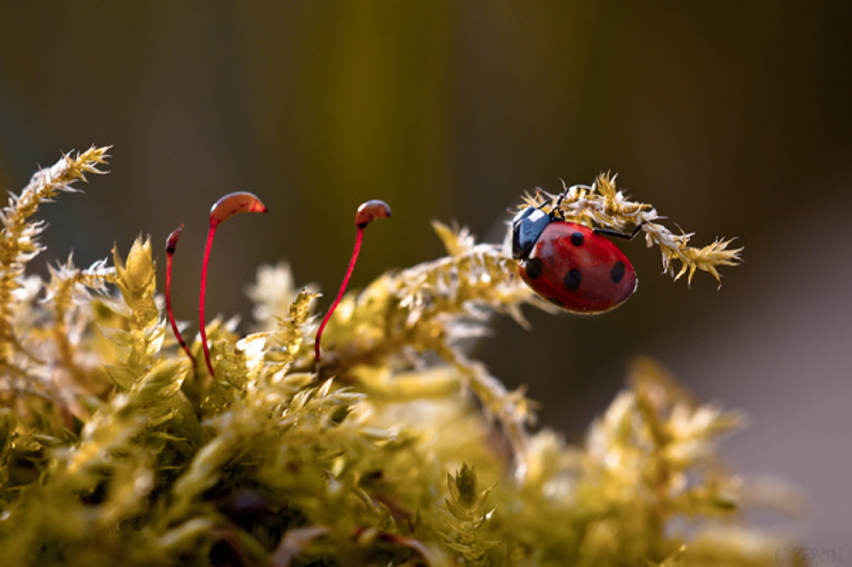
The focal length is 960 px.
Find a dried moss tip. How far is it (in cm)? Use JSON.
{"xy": [631, 216], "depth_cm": 4.8}
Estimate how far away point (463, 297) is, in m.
0.056
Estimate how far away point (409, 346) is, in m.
0.057
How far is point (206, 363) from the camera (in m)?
0.048
